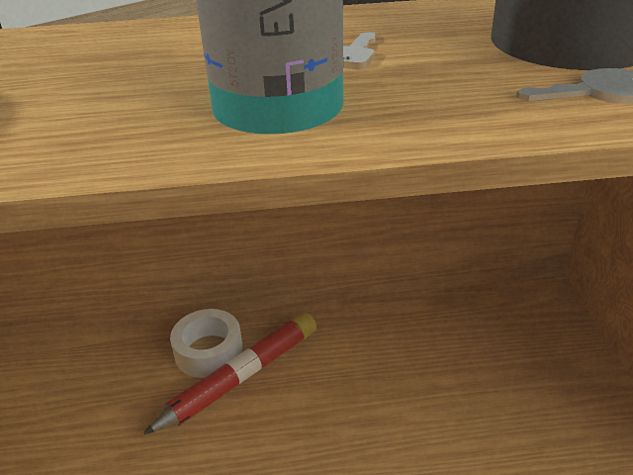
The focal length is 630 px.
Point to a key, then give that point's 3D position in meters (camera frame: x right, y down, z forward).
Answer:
(359,51), at (0.020, -0.086, 0.293)

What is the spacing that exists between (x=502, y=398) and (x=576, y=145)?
9.13 inches

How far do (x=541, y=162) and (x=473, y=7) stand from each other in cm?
16.6

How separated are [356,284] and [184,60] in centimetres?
23.8

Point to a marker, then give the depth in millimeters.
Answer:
(232,373), 412 millimeters

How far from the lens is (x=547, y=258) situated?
1.607 feet

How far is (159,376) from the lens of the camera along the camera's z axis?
1.418ft

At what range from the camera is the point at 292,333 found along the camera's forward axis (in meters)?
0.440

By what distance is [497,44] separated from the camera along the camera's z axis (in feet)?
0.979

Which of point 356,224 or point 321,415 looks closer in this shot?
point 321,415

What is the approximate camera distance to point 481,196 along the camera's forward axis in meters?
0.448

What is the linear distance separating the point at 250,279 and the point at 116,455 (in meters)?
0.151

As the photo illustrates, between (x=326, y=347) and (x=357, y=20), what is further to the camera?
(x=326, y=347)

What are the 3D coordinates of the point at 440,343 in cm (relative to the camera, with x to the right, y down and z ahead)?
(8.8, 7.5, 44.7)

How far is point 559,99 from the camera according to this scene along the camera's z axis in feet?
0.828

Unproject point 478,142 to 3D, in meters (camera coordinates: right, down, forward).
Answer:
(0.058, -0.034, 0.226)

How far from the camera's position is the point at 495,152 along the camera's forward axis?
22.0 centimetres

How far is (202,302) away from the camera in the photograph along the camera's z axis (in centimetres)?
47.7

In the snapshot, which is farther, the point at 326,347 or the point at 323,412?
the point at 326,347
